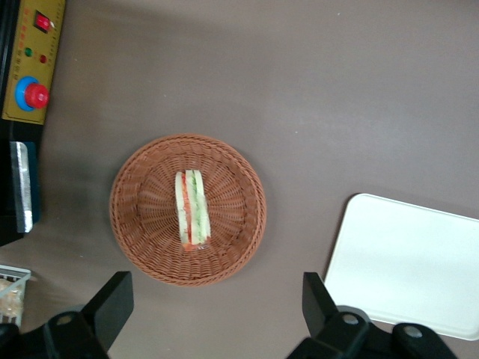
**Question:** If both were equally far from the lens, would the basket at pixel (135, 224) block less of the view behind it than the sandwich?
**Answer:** no

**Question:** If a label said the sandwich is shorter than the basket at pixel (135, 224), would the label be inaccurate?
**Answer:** no

